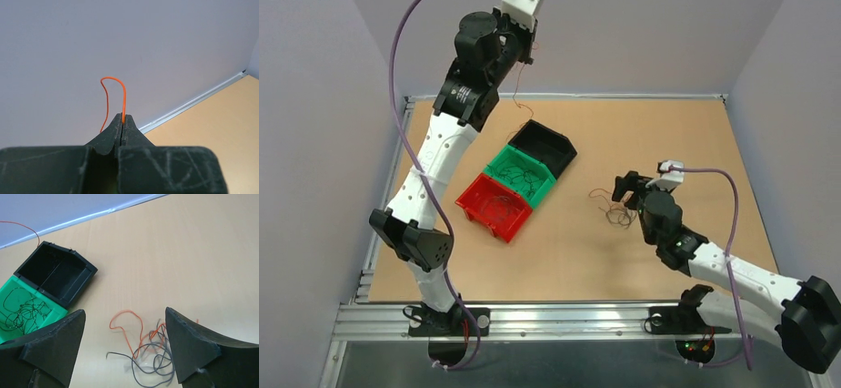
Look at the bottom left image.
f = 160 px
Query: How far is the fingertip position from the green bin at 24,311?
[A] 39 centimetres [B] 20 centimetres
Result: A
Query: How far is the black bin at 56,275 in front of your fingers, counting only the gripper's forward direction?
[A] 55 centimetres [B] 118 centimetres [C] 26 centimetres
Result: C
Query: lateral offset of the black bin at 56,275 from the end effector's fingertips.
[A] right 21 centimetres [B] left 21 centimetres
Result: B
